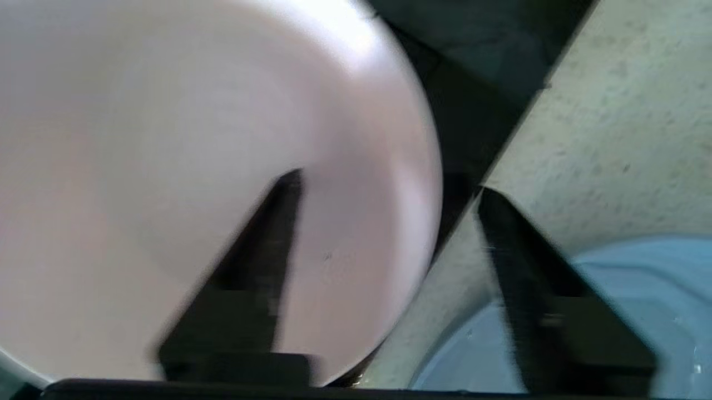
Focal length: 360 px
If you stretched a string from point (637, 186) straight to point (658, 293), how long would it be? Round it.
2 inches

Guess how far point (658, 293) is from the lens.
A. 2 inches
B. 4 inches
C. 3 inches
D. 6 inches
D

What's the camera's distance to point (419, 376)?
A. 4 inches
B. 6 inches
B

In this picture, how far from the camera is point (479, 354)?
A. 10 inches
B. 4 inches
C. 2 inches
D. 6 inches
D

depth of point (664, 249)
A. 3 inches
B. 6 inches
B

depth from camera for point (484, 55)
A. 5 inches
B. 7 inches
A

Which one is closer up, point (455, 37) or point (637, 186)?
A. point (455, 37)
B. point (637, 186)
A

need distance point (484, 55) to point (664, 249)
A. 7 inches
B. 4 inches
B

